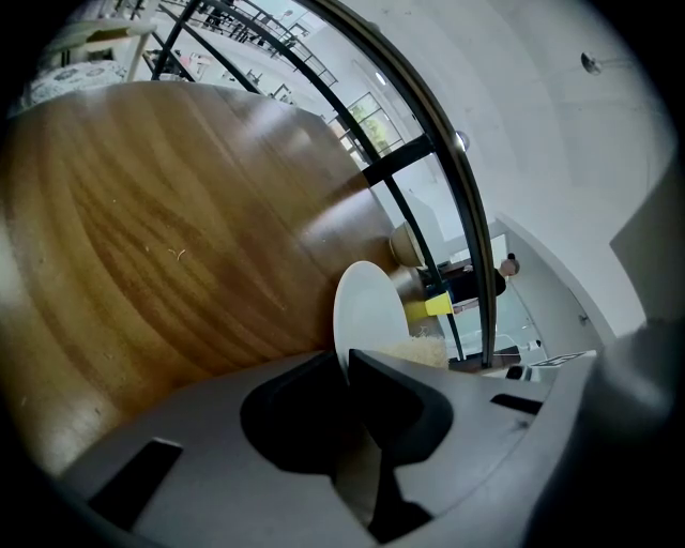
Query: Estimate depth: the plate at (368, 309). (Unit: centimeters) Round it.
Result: 15 cm
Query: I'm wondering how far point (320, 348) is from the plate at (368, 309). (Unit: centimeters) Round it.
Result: 6 cm
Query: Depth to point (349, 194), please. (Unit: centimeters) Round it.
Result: 25 cm
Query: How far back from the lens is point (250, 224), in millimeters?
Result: 88 mm
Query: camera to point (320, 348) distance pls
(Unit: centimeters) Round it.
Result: 10 cm
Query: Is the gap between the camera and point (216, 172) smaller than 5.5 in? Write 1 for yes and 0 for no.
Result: 1
